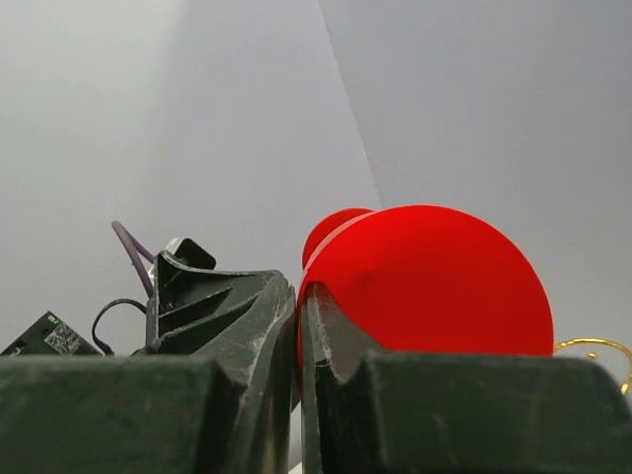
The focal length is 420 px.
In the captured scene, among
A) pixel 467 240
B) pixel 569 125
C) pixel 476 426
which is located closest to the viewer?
pixel 476 426

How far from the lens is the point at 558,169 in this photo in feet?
2.003

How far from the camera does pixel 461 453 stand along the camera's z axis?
2.9 cm

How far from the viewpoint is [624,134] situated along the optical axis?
53.3cm

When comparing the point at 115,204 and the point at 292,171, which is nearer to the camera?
the point at 115,204

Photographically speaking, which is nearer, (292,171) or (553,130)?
(553,130)

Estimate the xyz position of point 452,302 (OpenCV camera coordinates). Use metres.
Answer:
(0.046, 0.022, 0.141)

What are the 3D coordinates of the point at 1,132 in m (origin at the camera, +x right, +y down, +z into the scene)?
(-0.419, -0.140, 0.540)

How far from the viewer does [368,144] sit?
2.892ft

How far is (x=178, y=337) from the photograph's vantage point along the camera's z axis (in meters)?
0.233

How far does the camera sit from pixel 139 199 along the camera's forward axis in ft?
2.094

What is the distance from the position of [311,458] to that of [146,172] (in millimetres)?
649

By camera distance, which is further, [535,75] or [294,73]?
[294,73]

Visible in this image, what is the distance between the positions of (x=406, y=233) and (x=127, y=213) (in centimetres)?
58.8

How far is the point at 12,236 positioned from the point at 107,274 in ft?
0.433

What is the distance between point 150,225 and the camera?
2.125ft

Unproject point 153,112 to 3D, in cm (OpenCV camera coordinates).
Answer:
(-25.6, -19.7, 64.9)

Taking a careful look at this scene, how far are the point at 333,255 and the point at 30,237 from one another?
581 millimetres

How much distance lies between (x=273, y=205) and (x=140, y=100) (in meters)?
0.281

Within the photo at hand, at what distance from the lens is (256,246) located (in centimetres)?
75.3

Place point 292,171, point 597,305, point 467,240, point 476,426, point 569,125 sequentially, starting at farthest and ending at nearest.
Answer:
point 292,171 > point 597,305 > point 569,125 > point 467,240 > point 476,426

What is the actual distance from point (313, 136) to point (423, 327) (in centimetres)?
71.3

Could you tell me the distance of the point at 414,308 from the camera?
0.467 feet
